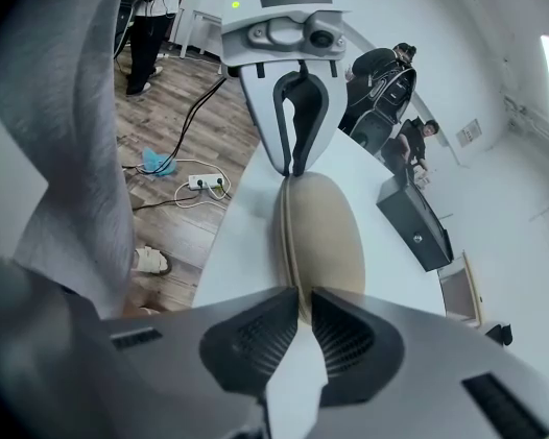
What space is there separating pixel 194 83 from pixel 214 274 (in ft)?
6.99

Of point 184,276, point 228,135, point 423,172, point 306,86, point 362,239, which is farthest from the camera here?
point 423,172

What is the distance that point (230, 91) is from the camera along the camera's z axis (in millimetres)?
1566

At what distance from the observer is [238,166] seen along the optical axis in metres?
1.20

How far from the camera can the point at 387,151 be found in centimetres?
178.0

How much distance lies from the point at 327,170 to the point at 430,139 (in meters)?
3.21

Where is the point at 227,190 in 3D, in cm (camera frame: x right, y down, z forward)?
(-33.4, -20.0, 109.3)

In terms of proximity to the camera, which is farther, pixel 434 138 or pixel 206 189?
pixel 434 138

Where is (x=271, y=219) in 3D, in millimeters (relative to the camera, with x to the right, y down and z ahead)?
(-3, 0, 181)

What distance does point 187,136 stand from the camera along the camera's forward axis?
1.11m

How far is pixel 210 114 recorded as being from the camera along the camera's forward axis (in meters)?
1.29

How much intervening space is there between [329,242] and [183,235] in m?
0.97

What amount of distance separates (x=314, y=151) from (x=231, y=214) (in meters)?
0.10

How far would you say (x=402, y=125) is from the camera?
5.317 ft

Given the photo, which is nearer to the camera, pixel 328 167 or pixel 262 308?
pixel 262 308

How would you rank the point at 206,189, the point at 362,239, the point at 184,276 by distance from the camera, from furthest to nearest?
the point at 206,189 → the point at 184,276 → the point at 362,239

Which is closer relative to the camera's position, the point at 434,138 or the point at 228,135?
the point at 228,135

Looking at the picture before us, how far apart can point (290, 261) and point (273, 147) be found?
100mm

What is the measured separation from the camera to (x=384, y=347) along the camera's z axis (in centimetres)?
3.9

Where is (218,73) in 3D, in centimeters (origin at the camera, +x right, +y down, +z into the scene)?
(-83.0, -190.2, 161.3)

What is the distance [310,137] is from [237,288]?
0.15 metres

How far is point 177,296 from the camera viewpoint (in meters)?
0.77

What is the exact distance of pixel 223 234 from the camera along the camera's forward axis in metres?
0.15
